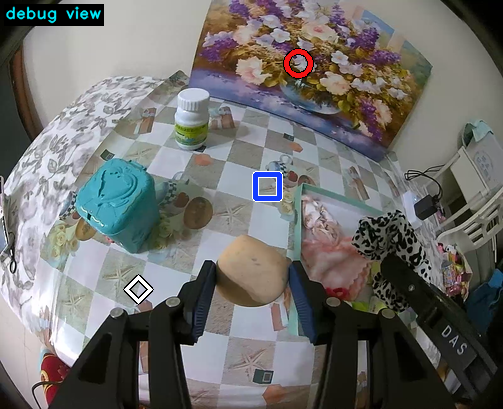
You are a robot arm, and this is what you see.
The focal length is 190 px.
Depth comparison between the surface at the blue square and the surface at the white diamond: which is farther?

The surface at the blue square.

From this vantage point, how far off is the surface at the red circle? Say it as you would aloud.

Thirteen inches.

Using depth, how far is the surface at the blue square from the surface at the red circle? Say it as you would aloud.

Thirteen inches.

